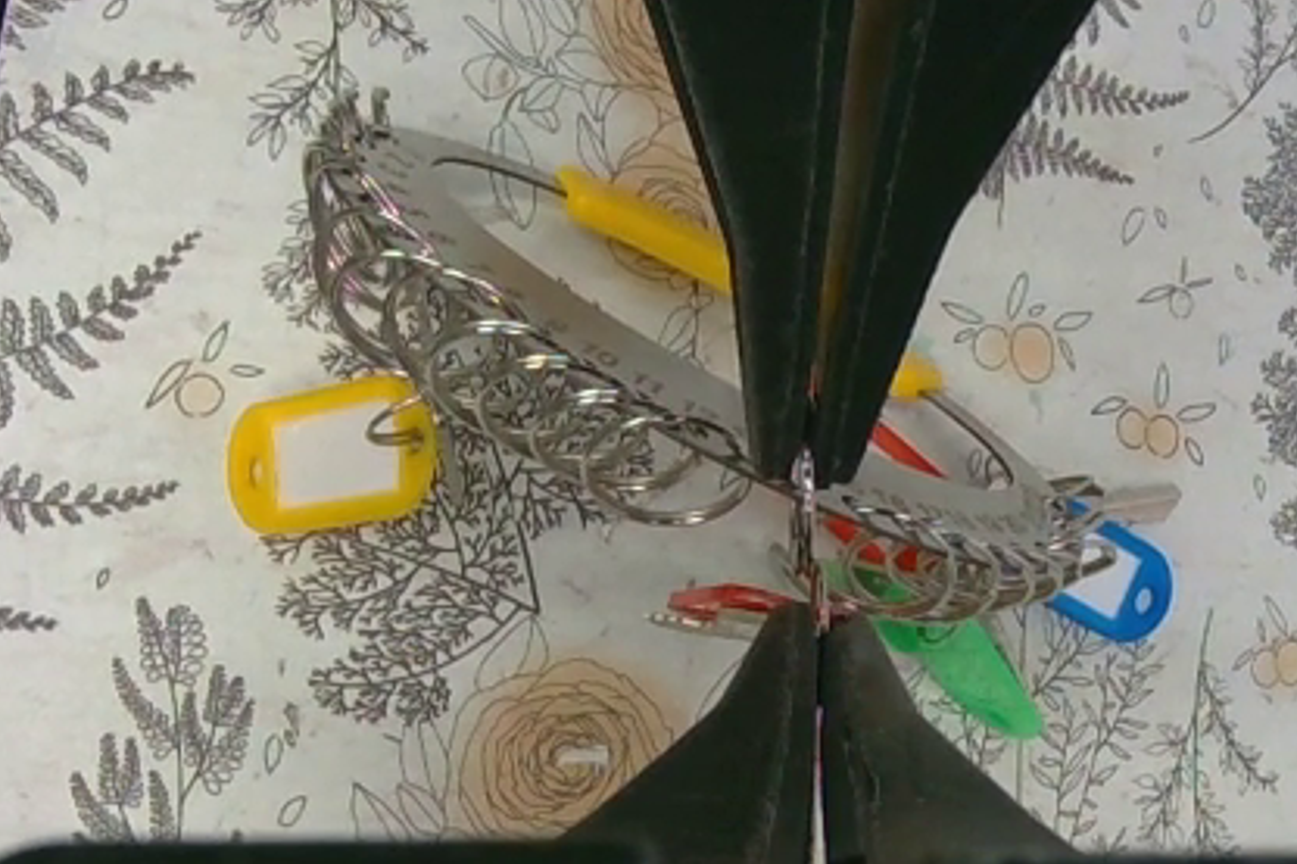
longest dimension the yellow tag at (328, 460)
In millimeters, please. 34 mm
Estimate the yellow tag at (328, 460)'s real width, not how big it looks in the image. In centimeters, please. 2 cm
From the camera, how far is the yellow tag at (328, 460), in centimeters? 19 cm
